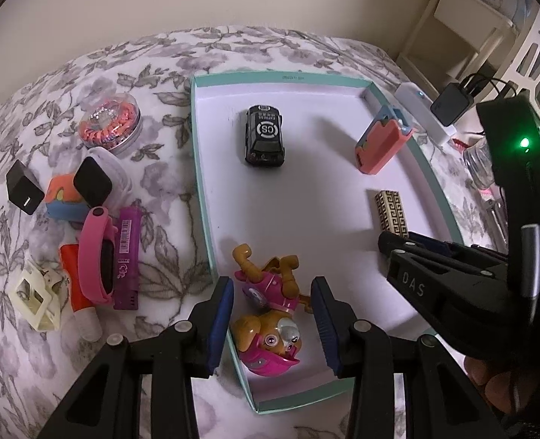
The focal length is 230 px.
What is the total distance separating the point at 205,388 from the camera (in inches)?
5.04

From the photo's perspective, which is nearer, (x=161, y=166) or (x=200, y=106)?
(x=161, y=166)

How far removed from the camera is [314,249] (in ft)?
0.588

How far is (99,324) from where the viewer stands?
0.419ft

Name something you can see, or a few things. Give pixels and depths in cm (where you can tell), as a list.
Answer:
- black toy car (265,138): 17.9 cm
- pink watch band (96,255)
- purple strip (126,259): 14.5 cm
- teal-rimmed white tray (201,176)
- pink-and-brown pup toy (268,304): 13.4 cm
- coral case (383,141): 17.6 cm

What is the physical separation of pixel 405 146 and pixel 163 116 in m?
0.276

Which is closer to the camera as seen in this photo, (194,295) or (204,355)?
(204,355)

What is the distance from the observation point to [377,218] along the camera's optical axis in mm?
200

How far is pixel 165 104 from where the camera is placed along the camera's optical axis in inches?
8.71

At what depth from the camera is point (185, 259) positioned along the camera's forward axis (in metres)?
0.164

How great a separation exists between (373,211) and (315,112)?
131mm

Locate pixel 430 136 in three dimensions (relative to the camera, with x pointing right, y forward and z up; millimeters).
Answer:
(251, 283, 131)

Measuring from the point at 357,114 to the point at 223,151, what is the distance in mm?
177

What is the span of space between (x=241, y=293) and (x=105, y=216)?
4.26 inches

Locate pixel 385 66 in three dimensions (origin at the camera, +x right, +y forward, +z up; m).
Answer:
(0.234, 0.357, 0.313)

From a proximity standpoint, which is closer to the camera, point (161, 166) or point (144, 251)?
point (144, 251)

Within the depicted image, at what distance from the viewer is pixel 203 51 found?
27.4 cm

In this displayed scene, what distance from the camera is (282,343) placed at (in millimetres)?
118
